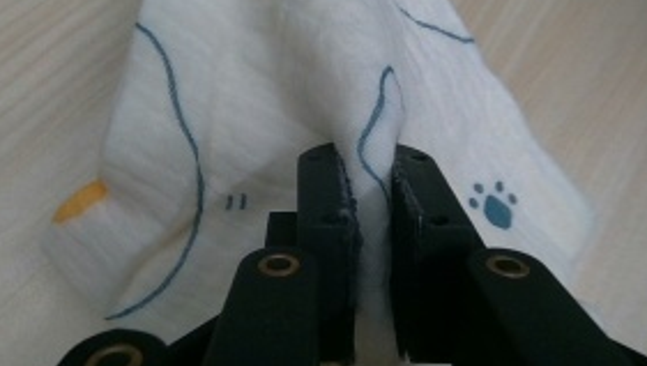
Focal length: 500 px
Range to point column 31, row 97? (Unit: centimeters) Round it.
Approximately 14 centimeters.
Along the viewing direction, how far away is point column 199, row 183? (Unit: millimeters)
It's roughly 113 millimeters from the lens.
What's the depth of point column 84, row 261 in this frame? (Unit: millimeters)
112 millimeters from the camera.
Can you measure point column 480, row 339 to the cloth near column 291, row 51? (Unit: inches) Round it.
roughly 3 inches
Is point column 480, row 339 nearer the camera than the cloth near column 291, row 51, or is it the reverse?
Point column 480, row 339, by the look of it.
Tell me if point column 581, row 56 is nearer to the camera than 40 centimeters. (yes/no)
Yes
